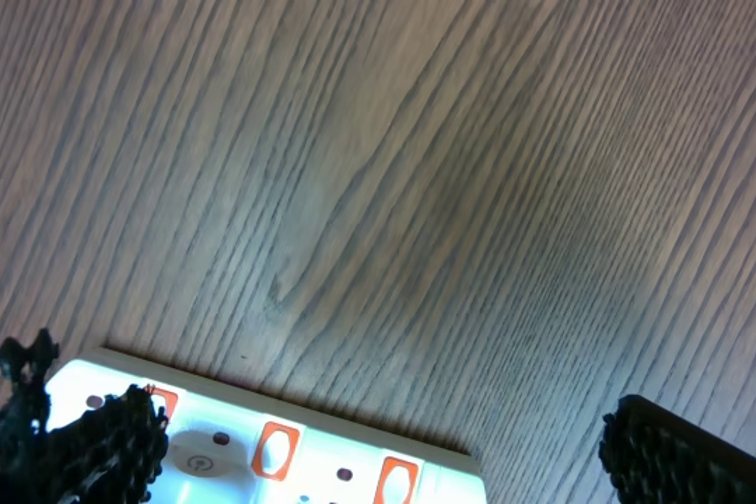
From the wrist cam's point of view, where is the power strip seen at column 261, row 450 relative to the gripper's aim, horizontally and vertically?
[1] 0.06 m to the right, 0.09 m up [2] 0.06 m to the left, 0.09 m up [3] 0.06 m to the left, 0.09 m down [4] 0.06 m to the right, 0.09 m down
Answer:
3
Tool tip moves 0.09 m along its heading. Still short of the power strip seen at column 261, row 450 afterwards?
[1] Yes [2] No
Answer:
2
